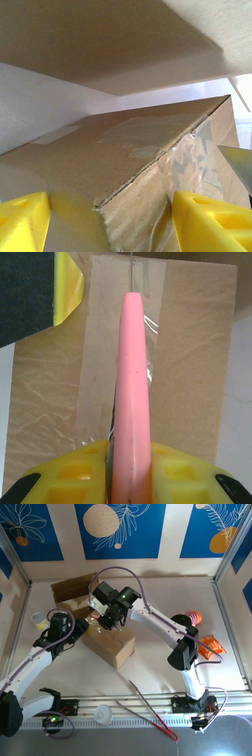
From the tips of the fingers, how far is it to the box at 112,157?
approx 0.020 m
